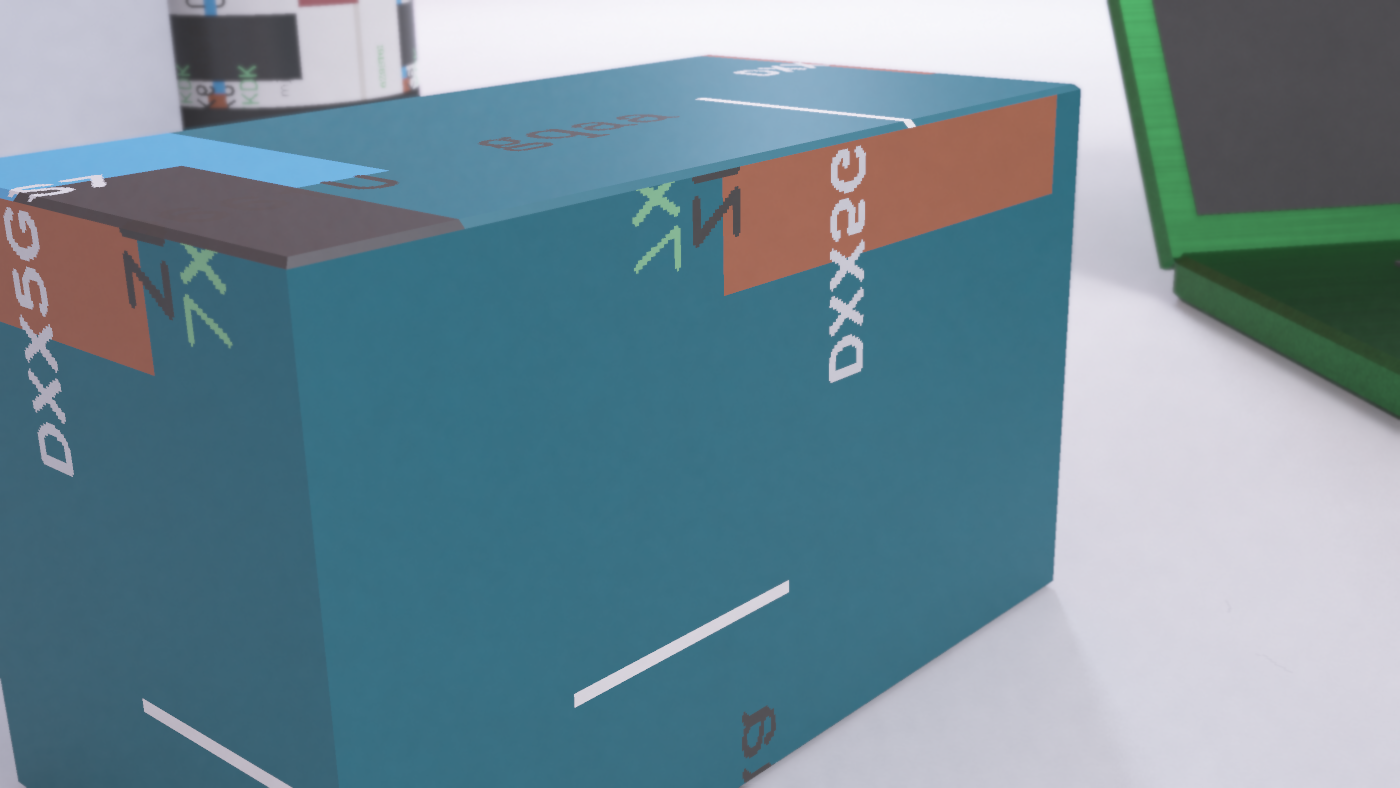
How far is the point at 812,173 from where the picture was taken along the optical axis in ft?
0.596

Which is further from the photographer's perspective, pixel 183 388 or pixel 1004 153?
pixel 1004 153

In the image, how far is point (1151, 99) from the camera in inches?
16.47

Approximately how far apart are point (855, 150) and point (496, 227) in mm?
56

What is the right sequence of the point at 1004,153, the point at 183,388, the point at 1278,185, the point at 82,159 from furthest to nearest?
the point at 1278,185, the point at 1004,153, the point at 82,159, the point at 183,388

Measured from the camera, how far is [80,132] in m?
0.426

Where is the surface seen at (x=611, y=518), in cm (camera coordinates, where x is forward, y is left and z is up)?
(16.7, 0.9, -1.3)

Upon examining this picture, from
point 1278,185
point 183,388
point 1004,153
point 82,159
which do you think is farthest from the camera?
point 1278,185

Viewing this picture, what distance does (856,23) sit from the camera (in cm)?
113.0

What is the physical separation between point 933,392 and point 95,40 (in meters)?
0.310

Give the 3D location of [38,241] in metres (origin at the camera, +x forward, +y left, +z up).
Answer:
(0.159, 0.066, 0.015)

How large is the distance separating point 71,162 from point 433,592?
69mm

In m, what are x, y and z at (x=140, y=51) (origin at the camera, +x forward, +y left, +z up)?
(0.457, 0.161, 0.098)

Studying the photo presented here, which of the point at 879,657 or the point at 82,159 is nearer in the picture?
the point at 82,159

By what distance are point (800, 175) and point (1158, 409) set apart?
17.2 centimetres

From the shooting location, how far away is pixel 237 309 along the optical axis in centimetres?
13.7

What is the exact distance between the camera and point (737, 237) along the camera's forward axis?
174 mm

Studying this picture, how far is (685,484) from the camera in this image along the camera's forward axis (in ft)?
0.576

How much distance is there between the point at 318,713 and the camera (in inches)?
5.72

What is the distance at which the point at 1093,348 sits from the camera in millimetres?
370

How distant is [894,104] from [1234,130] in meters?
0.242

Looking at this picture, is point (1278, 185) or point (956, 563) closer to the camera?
point (956, 563)

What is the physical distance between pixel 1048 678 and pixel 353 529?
0.380 ft
